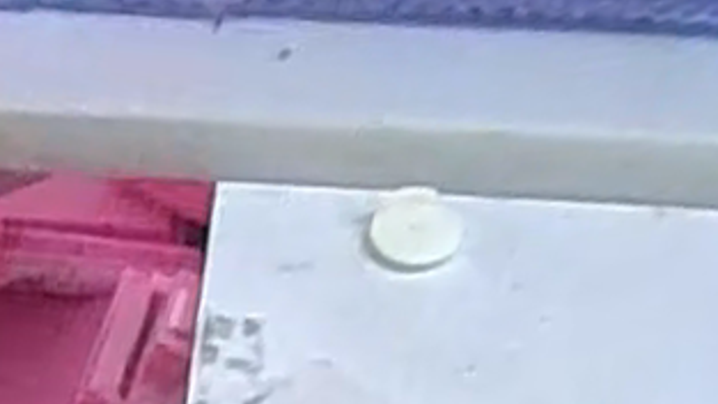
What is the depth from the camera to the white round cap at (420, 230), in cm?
44.8
